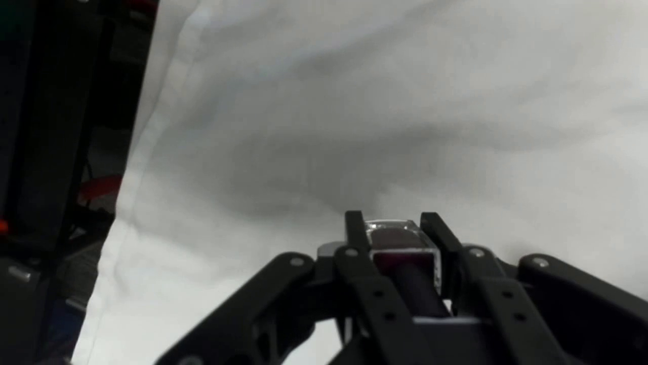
Input: Is the dark red bottle near (405, 258) nearer to the camera than the surface at (324, 25), or the other way round?
Output: The dark red bottle near (405, 258).
Input: In this picture, how far from the camera is the surface at (543, 55) (meters)? Round it.
Output: 0.20 m.
Input: distance camera the surface at (470, 58)
Report lengths in meters. Round it.
Output: 0.20 m.
Input: does the surface at (480, 51) sit further than 0.1 m away from the lens
True or false?
Output: True.
